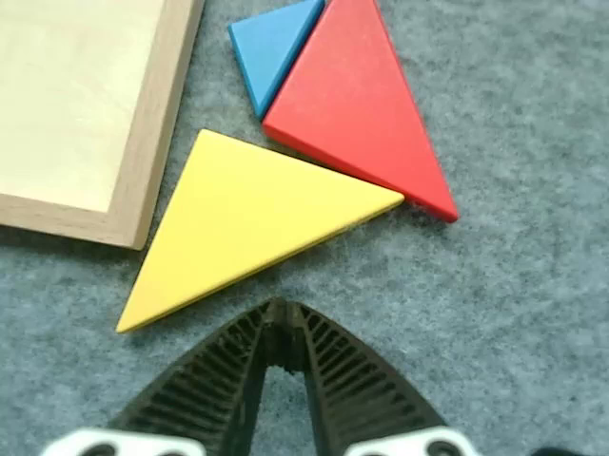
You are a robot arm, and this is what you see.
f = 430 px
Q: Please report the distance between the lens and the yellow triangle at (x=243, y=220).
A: about 5.1 inches
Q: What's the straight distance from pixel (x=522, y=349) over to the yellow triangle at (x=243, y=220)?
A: about 3.8 inches
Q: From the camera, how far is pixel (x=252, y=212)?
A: about 5.1 inches
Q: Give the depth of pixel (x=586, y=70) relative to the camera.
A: about 5.9 inches
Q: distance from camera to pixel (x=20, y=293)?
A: about 5.4 inches
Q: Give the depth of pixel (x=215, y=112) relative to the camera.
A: about 5.8 inches
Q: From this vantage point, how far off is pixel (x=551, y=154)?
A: about 5.7 inches
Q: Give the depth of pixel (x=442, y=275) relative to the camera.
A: about 5.5 inches
